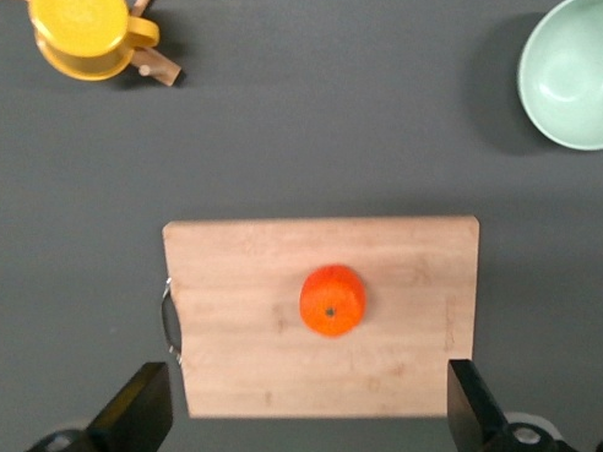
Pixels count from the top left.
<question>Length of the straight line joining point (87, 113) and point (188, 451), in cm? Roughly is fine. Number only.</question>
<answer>42</answer>
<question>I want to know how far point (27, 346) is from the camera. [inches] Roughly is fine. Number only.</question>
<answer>23</answer>
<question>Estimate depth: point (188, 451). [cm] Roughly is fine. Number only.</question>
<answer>61</answer>
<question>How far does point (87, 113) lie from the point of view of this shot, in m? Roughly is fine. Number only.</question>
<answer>0.50</answer>
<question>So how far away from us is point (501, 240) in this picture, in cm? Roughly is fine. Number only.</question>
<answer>49</answer>
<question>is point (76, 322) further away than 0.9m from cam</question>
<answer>no</answer>
